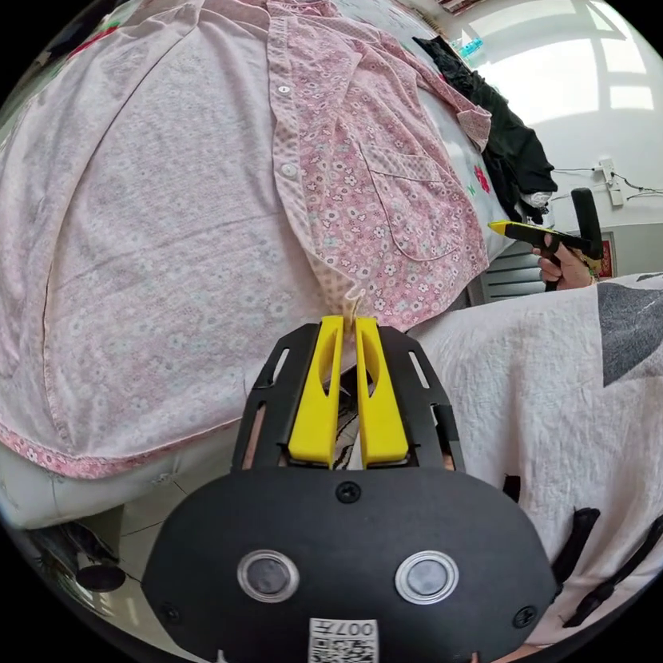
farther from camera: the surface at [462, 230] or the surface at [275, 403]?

surface at [462, 230]

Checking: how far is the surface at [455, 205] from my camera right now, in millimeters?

280

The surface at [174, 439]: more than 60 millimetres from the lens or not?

yes

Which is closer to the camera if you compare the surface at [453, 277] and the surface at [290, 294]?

surface at [290, 294]

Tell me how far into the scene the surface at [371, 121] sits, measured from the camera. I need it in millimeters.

211

